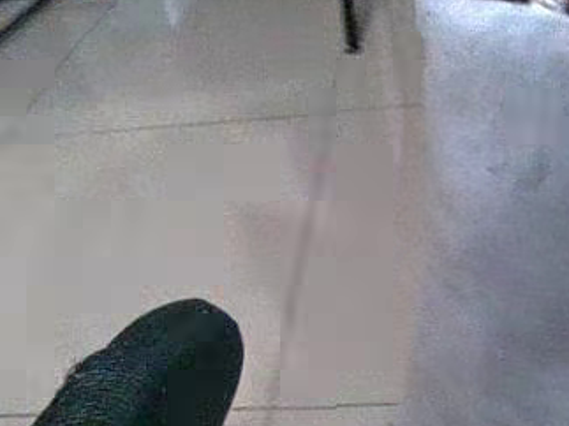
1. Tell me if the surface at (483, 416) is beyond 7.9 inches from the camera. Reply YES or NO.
YES
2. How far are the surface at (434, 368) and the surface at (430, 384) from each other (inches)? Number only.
0.8
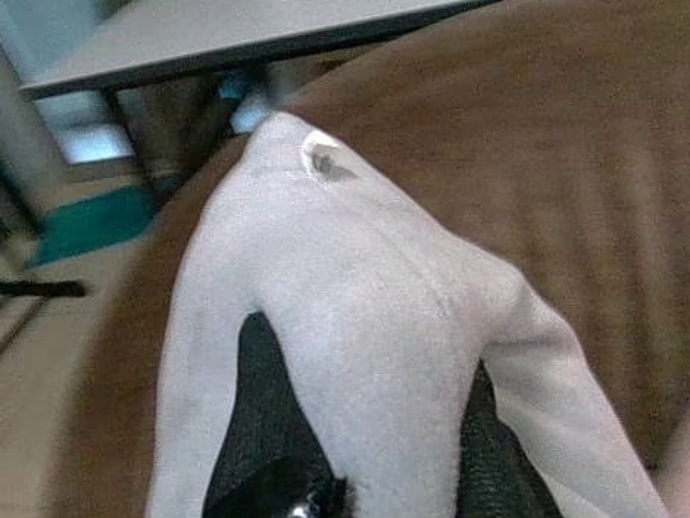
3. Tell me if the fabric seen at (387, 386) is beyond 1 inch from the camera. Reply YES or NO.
YES
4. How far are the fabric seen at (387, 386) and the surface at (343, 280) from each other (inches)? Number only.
0.6
